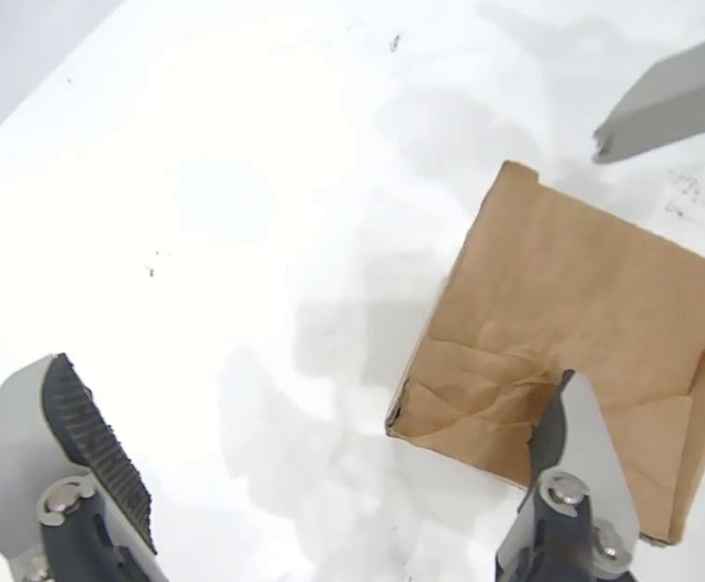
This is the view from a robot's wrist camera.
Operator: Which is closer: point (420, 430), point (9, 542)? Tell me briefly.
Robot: Point (9, 542) is the nearer one.
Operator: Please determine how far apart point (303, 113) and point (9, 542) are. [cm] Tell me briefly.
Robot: Roughly 22.5 cm.
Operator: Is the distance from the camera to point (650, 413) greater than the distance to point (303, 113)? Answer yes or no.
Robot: no
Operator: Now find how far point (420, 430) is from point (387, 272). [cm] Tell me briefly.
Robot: It's about 10.9 cm.
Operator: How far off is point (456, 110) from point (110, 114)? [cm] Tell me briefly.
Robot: Estimated: 18.5 cm.
